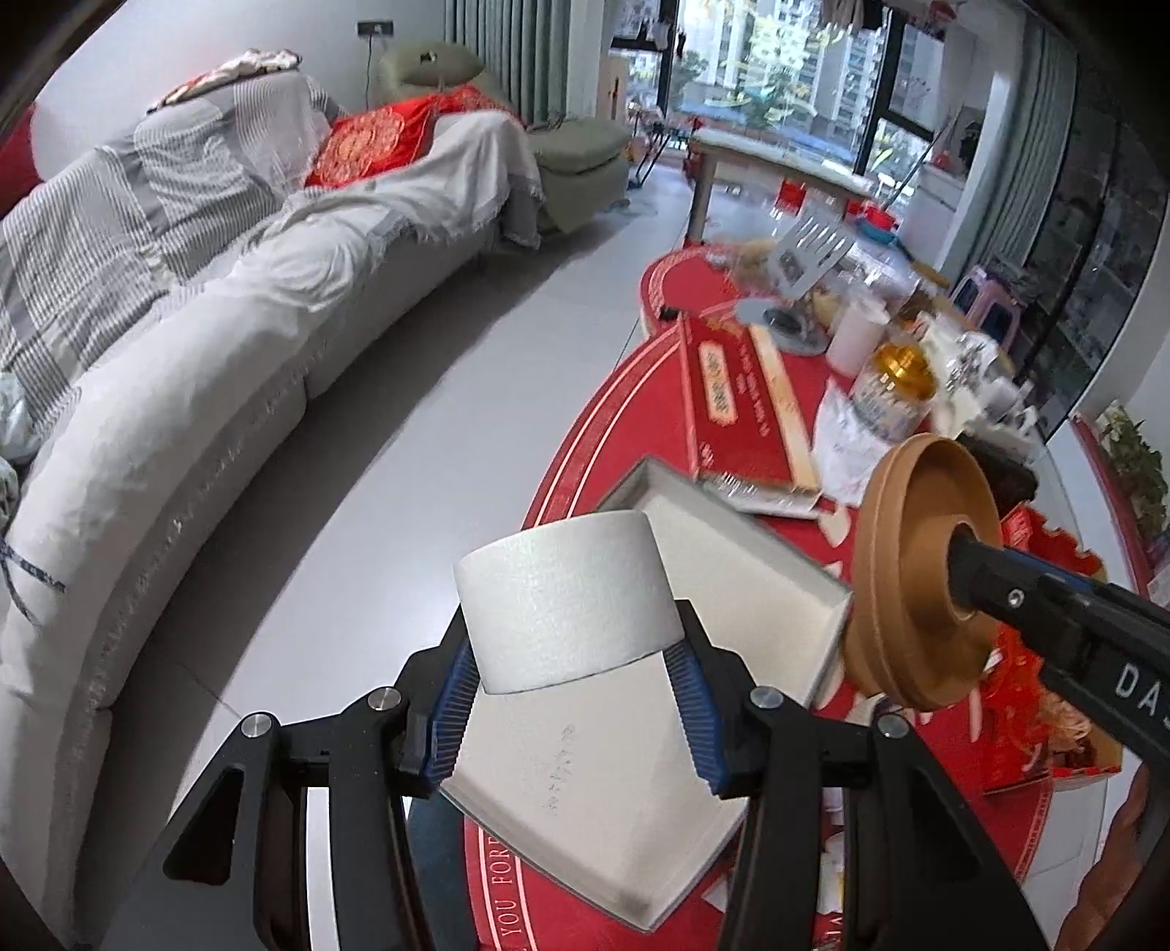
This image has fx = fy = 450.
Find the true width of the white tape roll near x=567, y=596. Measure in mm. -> About 31 millimeters.
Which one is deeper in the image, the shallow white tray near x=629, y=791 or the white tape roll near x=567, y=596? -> The shallow white tray.
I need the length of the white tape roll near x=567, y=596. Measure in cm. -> About 5 centimeters.
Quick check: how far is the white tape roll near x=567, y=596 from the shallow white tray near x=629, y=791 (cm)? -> About 23 centimeters.
